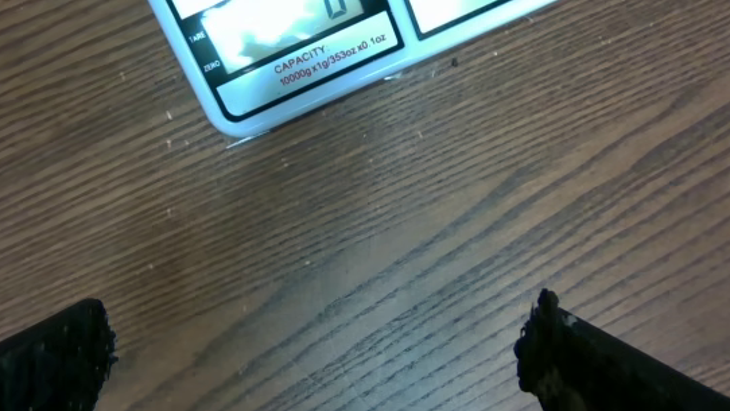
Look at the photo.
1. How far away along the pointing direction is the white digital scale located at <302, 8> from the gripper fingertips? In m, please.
Estimated 0.086 metres.
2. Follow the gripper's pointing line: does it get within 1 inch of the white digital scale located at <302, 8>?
No.
